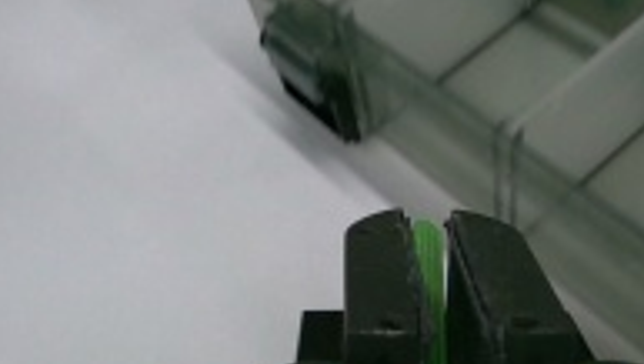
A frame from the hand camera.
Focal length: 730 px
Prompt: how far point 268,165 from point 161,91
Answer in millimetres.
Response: About 46 mm.

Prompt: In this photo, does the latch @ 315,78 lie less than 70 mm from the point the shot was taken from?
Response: No.

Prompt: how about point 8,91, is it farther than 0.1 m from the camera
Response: Yes.

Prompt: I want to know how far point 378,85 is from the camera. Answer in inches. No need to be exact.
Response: About 6 in.

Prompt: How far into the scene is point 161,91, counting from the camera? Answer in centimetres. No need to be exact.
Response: About 21 cm.

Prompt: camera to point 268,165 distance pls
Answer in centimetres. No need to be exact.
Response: About 19 cm.

